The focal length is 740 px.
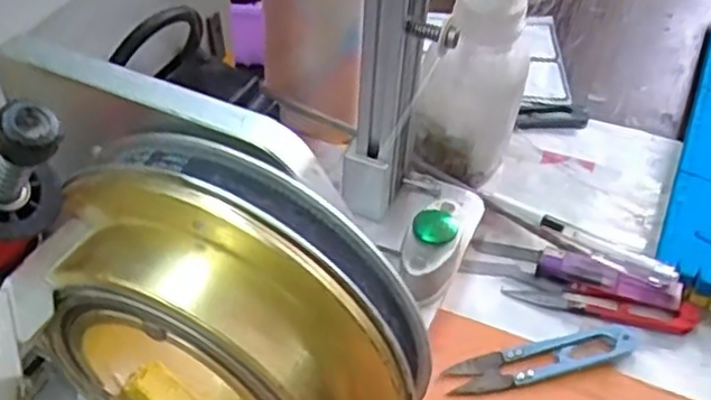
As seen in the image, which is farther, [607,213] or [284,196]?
[607,213]

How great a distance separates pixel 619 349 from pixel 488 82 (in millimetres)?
163

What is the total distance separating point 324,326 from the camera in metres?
0.186

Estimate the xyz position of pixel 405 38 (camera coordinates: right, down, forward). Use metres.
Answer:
(0.024, -0.076, 0.355)

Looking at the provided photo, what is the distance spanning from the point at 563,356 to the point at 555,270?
5.8cm

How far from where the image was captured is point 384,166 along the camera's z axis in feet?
1.314

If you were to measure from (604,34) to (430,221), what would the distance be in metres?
0.314

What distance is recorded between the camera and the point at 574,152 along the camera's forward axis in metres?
0.510

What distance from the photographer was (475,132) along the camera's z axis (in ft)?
1.460

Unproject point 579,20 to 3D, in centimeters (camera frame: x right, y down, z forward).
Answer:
(18.6, -14.9, 62.2)

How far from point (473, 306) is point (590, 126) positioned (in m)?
0.191

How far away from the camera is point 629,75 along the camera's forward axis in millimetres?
580

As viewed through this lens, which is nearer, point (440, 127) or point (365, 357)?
point (365, 357)

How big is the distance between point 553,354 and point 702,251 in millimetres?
110

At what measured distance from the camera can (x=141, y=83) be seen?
0.666 ft

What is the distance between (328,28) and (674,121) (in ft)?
0.909

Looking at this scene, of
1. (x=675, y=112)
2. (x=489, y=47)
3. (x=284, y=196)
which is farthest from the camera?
(x=675, y=112)

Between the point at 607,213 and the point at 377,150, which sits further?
the point at 607,213

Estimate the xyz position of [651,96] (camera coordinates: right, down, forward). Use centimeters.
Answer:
(22.2, -7.7, 56.0)

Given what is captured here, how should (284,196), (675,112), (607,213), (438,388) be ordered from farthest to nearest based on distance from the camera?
(675,112)
(607,213)
(438,388)
(284,196)

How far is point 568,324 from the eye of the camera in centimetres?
40.8

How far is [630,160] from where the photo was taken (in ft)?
1.670

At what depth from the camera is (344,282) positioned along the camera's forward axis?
18.0cm
